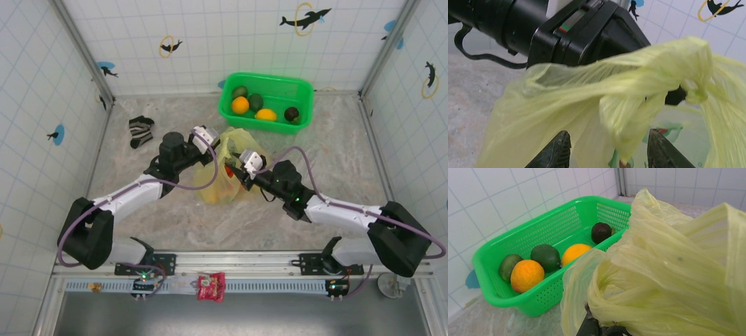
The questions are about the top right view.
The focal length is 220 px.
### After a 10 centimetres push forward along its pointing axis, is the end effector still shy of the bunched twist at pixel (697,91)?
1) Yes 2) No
2

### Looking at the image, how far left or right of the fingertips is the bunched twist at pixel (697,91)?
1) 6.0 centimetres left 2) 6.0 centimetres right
2

